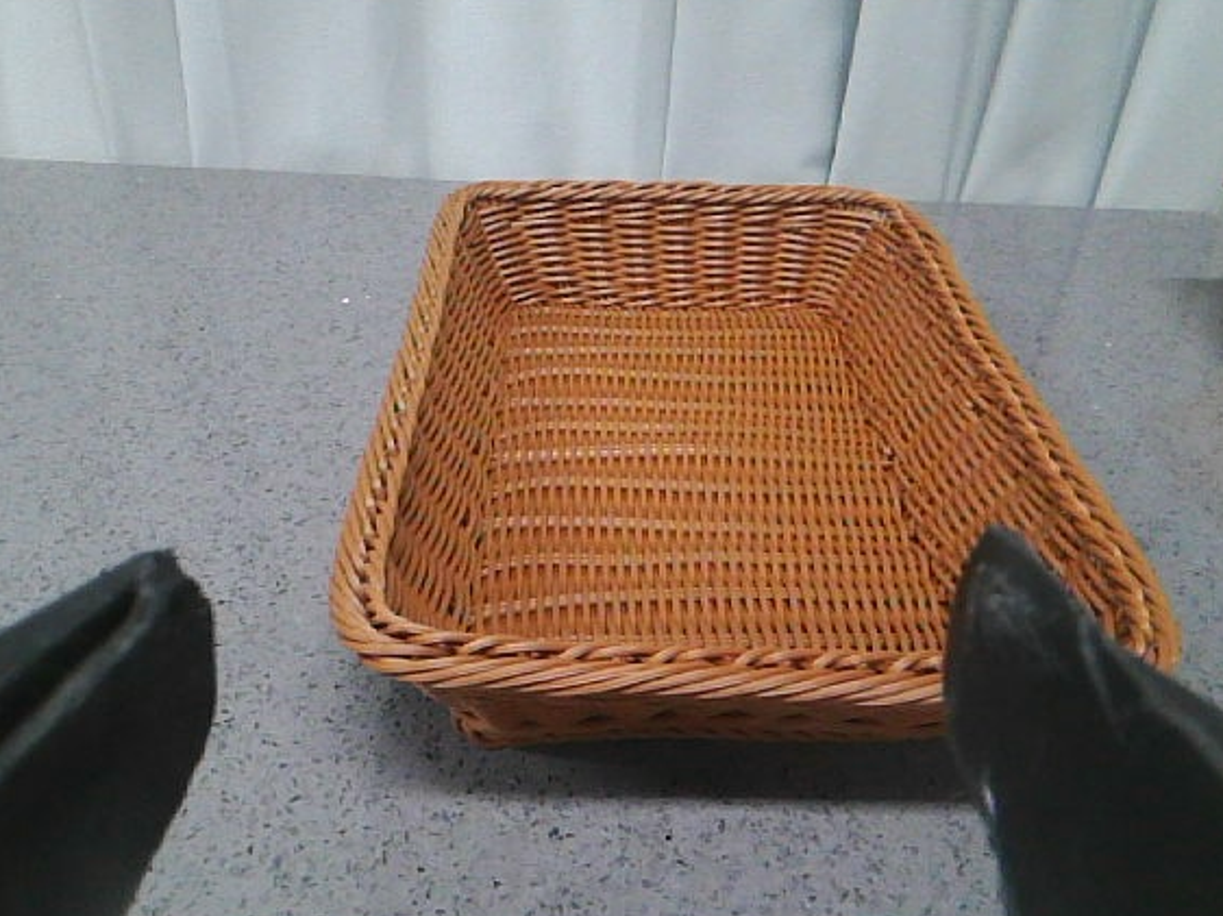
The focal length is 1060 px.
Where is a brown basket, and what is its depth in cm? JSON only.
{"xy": [706, 431], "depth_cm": 47.1}
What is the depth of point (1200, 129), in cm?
71.8
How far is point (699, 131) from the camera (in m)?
0.71
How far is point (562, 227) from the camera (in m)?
0.55
